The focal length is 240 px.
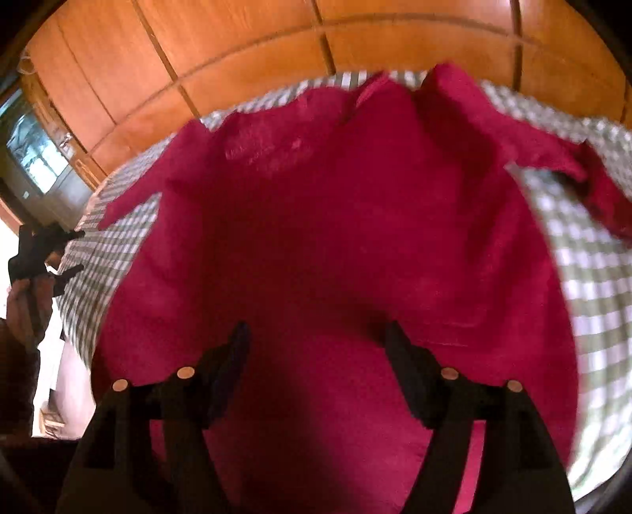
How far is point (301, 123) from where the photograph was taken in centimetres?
27.8

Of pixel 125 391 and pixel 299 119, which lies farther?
pixel 299 119

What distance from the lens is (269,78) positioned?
421 mm

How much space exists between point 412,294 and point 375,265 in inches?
1.27

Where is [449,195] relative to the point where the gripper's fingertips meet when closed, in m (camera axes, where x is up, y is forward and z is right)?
(0.093, 0.040, 0.110)

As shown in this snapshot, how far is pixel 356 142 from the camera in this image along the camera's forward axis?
0.750 ft

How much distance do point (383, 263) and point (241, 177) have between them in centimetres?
19.0

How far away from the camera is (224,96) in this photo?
1.547 ft

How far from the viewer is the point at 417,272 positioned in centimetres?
15.1

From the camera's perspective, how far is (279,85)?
1.428ft

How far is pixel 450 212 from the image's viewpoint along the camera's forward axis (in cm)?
16.3

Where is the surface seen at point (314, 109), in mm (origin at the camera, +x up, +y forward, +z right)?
(214, 284, 3)

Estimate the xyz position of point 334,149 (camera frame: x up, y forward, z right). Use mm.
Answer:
(122, 234, 23)

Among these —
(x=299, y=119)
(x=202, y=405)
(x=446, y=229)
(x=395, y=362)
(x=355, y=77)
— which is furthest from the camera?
(x=355, y=77)

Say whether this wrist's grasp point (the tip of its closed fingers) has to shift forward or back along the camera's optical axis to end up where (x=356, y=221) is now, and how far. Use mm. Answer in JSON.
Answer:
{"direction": "forward", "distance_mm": 54}

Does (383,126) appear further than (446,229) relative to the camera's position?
Yes

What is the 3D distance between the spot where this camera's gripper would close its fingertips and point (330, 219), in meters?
0.097

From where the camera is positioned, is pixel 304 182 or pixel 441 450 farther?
pixel 304 182

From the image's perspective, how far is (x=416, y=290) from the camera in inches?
5.74

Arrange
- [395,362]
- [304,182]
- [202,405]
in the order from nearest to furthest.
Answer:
[202,405]
[395,362]
[304,182]

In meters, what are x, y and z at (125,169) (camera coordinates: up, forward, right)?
(0.308, 0.559, -0.597)

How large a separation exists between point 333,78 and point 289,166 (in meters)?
0.294

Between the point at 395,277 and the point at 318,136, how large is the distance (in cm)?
19.4

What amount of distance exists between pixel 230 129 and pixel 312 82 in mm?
218

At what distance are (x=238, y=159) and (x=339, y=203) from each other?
0.546 ft

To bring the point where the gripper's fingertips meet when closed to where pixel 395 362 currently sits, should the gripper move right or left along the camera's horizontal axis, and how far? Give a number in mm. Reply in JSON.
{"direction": "right", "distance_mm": 37}

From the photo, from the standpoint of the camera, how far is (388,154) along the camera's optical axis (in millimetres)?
208
